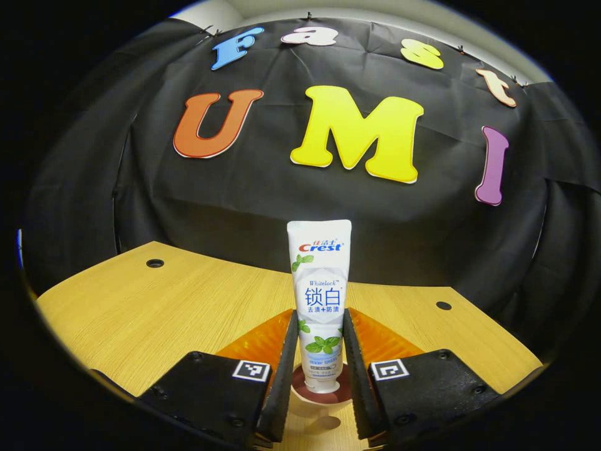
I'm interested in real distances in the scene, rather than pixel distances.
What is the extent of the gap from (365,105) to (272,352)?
0.610 meters

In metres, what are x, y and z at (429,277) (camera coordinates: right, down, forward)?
(0.395, 0.183, 0.508)

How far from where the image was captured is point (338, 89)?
1.451 ft

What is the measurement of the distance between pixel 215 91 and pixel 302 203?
1.738 ft

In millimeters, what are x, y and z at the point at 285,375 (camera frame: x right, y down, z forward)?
(-9, 71, 62)

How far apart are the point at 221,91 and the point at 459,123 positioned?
764mm

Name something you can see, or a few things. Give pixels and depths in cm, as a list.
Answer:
- white toothpaste (320, 300): 11.1 cm

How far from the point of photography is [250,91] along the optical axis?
0.473 meters

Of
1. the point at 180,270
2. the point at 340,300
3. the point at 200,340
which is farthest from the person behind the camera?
the point at 180,270

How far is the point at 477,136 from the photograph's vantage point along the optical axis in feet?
1.250

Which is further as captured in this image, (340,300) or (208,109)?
(208,109)

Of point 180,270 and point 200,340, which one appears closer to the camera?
point 200,340

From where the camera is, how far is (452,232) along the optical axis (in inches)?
18.46

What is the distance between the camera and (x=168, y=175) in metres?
0.516

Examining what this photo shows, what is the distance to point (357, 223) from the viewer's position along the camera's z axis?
50.1cm

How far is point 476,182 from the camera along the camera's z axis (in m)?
0.410

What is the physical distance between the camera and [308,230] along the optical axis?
0.373ft

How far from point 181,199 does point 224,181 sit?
0.527 ft
